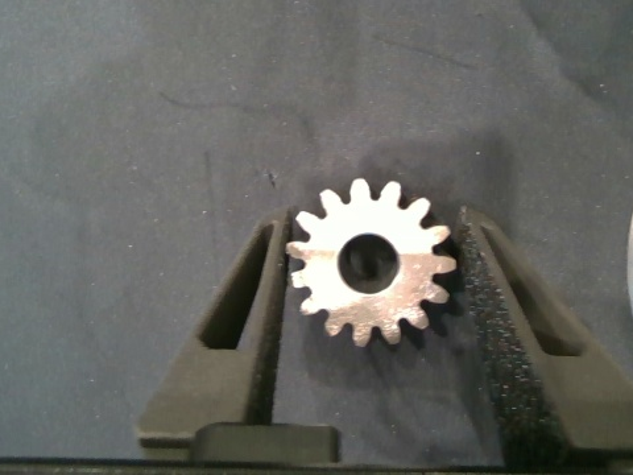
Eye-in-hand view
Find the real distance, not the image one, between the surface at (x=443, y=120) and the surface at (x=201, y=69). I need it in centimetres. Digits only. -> 7.4
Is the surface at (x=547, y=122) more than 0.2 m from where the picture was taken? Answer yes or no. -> No
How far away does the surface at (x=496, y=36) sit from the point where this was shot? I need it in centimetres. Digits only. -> 11.8
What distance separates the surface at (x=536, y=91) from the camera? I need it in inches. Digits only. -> 4.6
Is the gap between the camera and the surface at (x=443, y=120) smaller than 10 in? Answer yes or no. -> Yes
